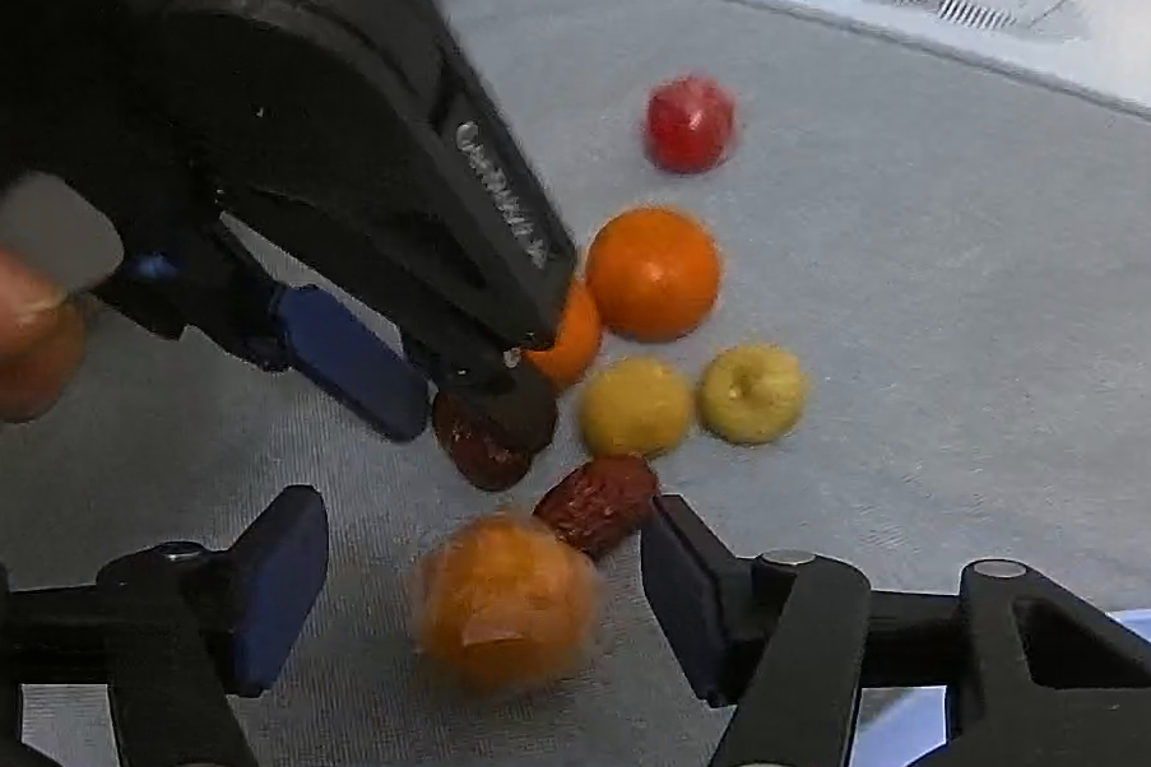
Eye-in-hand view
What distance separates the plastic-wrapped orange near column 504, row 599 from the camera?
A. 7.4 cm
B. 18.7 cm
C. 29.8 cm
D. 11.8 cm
B
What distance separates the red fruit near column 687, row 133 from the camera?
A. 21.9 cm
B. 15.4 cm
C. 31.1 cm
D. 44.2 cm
C
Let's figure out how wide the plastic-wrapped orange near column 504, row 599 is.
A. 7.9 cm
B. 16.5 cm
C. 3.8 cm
C
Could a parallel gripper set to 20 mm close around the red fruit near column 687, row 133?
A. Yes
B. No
B
